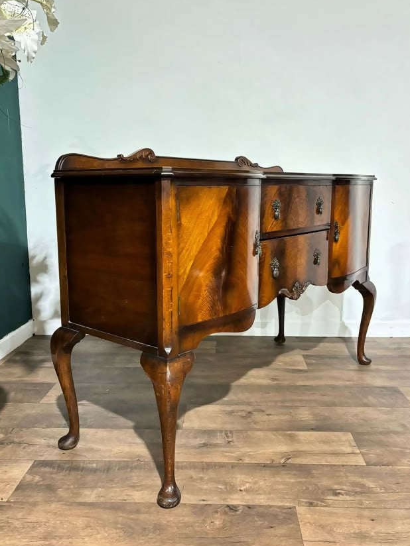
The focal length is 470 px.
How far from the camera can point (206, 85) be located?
2.48m

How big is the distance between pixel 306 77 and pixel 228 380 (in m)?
1.64

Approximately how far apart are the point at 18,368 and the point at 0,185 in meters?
0.90

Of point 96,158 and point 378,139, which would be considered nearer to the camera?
point 96,158

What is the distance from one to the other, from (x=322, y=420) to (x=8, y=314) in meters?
1.64

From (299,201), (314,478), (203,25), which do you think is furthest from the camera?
(203,25)

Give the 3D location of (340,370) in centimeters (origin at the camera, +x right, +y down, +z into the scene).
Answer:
(64, 46, 220)

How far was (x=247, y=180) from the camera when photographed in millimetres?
1318

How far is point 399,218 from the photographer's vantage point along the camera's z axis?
260 cm

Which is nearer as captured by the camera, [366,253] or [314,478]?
[314,478]

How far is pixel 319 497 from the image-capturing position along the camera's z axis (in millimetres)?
1314

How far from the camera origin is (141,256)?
1.22 meters

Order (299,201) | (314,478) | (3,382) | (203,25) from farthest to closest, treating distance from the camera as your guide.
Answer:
(203,25) → (3,382) → (299,201) → (314,478)

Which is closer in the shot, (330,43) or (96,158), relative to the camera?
(96,158)

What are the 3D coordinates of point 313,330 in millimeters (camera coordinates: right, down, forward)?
(628, 331, 2708)

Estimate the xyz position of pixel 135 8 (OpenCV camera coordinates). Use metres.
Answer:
(-0.36, -1.39, 2.41)

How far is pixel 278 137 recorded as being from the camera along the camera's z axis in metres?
2.54

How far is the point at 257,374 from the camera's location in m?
2.16

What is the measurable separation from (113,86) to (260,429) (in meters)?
1.89

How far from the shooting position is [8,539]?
1.16 metres

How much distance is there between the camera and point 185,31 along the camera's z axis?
2.44 meters

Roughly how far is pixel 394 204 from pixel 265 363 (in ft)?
3.83

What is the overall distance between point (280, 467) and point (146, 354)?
57 cm
